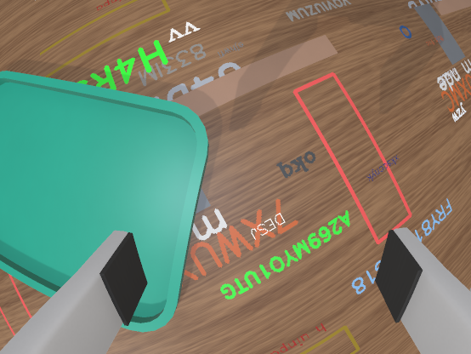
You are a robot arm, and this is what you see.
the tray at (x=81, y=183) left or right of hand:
left
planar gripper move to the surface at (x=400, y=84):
0.115 meters right and 0.056 meters up
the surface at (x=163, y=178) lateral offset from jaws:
0.058 meters left
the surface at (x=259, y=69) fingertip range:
0.133 meters
